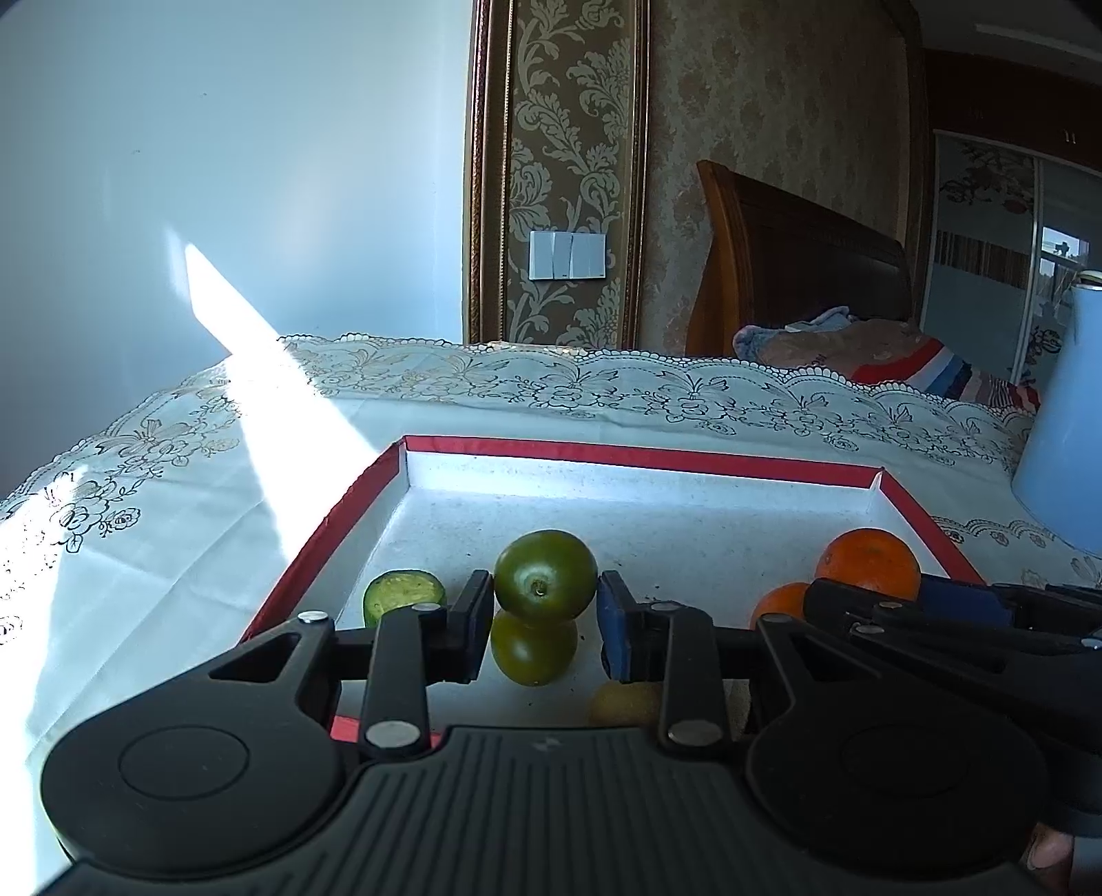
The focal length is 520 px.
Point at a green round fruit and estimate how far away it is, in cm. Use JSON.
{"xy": [545, 577], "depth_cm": 14.4}
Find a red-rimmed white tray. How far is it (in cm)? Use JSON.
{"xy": [702, 530], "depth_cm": 28.1}
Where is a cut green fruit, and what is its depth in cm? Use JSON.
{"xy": [396, 589], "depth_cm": 18.8}
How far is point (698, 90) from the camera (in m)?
0.981
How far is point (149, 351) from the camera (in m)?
0.614
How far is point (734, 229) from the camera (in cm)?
108.1
